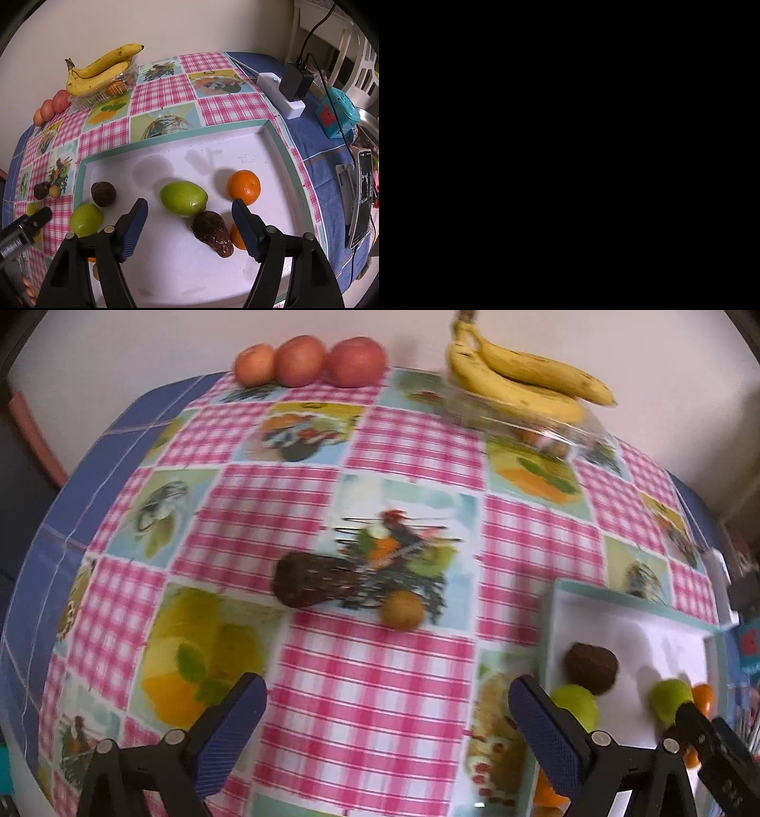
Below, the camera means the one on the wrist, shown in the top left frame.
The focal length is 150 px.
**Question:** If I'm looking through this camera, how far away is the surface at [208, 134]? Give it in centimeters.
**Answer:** 19.4 cm

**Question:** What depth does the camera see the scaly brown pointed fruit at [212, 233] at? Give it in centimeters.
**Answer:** 12.6 cm

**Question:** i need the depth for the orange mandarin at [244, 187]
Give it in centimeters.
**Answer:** 14.0 cm

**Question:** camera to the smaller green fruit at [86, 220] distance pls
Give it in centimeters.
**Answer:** 13.4 cm

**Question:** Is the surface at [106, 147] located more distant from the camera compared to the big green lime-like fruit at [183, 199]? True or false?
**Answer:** True

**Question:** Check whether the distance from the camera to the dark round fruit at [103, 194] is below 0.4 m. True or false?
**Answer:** True

